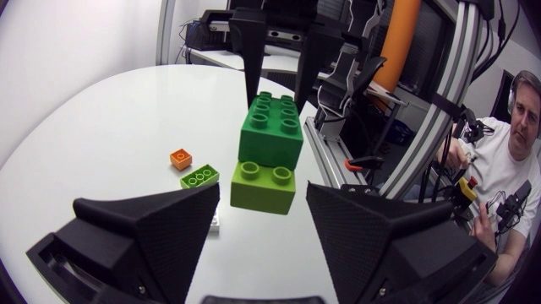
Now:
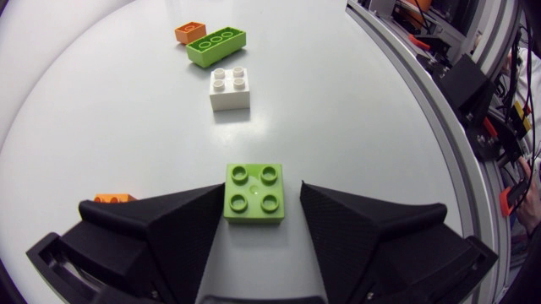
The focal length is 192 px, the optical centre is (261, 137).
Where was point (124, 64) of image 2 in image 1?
[130, 170]
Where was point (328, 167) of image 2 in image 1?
[258, 267]
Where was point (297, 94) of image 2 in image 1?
[247, 223]
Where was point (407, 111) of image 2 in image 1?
hidden
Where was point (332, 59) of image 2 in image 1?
hidden
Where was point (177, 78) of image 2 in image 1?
hidden
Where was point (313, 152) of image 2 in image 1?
[251, 259]
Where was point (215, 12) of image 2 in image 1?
[198, 129]
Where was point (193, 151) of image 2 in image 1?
hidden
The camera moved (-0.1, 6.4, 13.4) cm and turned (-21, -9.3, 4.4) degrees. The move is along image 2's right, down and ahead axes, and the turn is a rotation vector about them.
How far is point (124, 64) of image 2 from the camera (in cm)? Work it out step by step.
Same point in image 1: (130, 170)
Lens distortion: too large to triangulate
Depth: about 20.6 cm
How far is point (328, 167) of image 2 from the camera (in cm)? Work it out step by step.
Same point in image 1: (258, 267)
Lens distortion: too large to triangulate
Depth: about 12.8 cm
